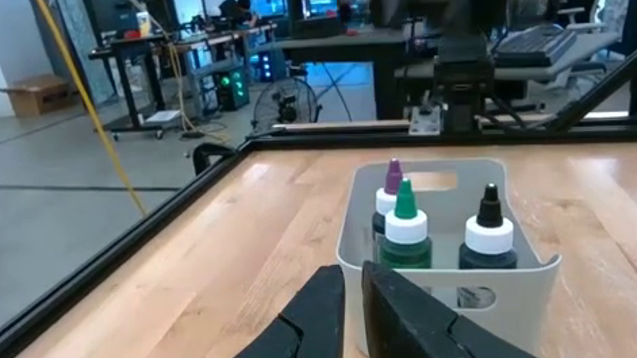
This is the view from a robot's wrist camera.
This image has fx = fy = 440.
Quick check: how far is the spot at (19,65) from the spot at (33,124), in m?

About 0.94 meters, straight-line.

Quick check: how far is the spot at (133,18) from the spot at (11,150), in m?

About 1.99 meters, straight-line.

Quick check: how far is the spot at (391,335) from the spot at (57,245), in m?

About 2.78 meters, straight-line.

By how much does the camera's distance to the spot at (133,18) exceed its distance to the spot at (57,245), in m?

Looks like 1.89 meters.

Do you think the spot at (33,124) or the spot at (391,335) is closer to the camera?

The spot at (391,335) is nearer the lens.

